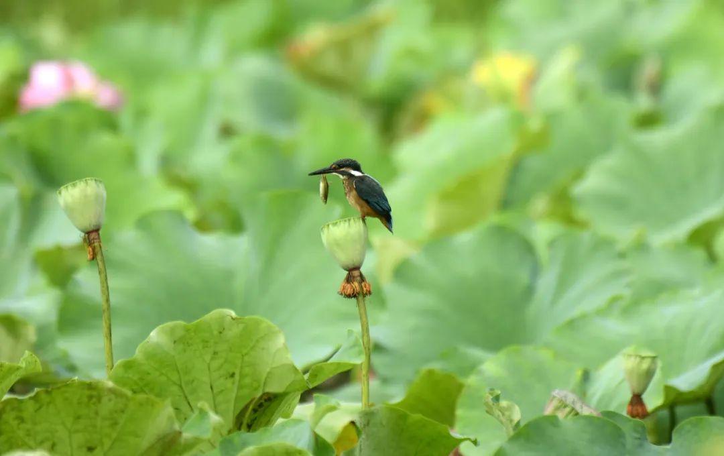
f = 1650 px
Q: How long is the large green lotus leaf seen at column 217, row 281, measured along its longest visible side? Measure in feet. Number only.
A: 2
Q: Estimate the distance from the camera to the thin green stalk seen at column 104, row 299. Measure in feet. Number only.
A: 8
Q: How far off is the thin green stalk seen at column 104, row 299 from the large green lotus leaf seen at column 217, row 281? Measure in feet. Number only.
A: 2
